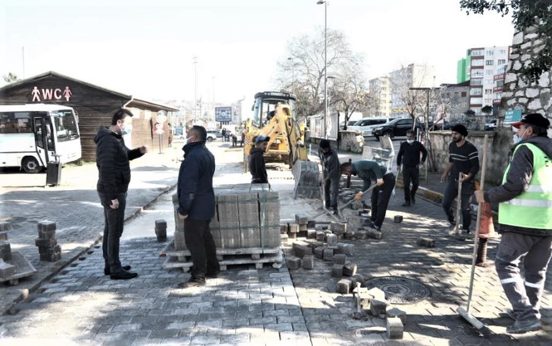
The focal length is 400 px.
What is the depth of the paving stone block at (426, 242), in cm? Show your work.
Edge pixels: (416, 241), (435, 243)
True size: about 30.4 cm
Size in pixels = sqrt((435 - 416)^2 + (243 - 241)^2) = 19 px
Distance from the camera = focal length * true size / size in pixels = 400 * 30.4 / 19 = 640.0 cm
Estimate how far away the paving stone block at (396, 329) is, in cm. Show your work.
Edge pixels: (395, 316), (395, 339)
True size: about 20.5 cm
Size in pixels = 339 - 316 = 23 px
Distance from the camera = focal length * true size / size in pixels = 400 * 20.5 / 23 = 356.5 cm
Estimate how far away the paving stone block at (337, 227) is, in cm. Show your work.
Edge pixels: (330, 227), (346, 227)
True size: about 28.1 cm
Size in pixels = 346 - 330 = 16 px
Distance from the camera = focal length * true size / size in pixels = 400 * 28.1 / 16 = 702.5 cm
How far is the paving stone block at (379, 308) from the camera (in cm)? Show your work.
Edge pixels: (369, 304), (387, 304)
True size: about 18.2 cm
Size in pixels = 387 - 369 = 18 px
Distance from the camera = focal length * true size / size in pixels = 400 * 18.2 / 18 = 404.4 cm
